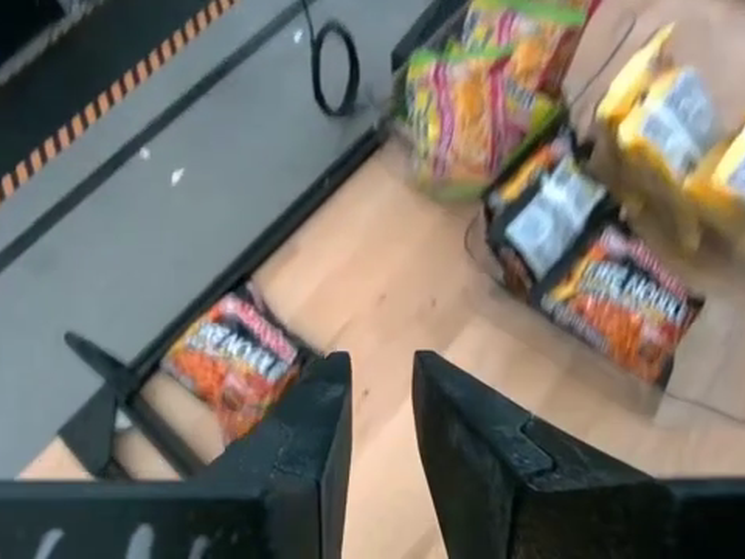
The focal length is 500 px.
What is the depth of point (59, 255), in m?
1.603
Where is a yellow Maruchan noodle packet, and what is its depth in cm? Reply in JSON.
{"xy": [669, 129], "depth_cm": 45.9}
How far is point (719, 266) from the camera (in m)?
0.487
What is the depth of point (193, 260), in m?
1.535
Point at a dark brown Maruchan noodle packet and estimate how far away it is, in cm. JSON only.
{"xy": [610, 295], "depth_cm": 42.1}
